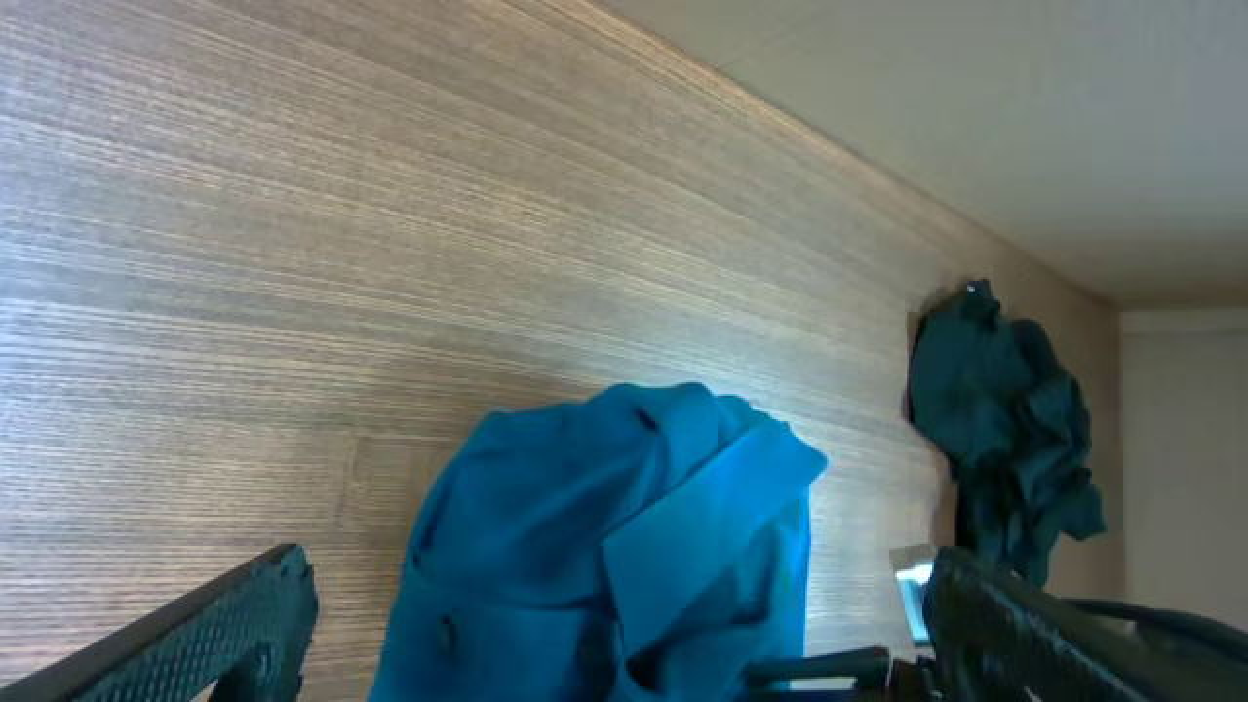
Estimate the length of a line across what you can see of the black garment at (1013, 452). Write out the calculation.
True size ≈ 24.9 cm
Opposite edges: (954, 296), (1050, 550)
Apparent size = sqrt((1050 - 954)^2 + (550 - 296)^2) = 272 px
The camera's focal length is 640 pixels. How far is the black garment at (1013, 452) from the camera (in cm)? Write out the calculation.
Distance from the camera = focal length * true size / apparent size = 640 * 24.9 / 272 = 58.6 cm
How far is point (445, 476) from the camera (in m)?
0.310
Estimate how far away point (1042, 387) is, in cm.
58.7
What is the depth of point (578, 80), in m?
0.383
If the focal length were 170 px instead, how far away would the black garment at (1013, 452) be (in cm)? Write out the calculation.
Distance from the camera = focal length * true size / apparent size = 170 * 24.9 / 272 = 15.6 cm
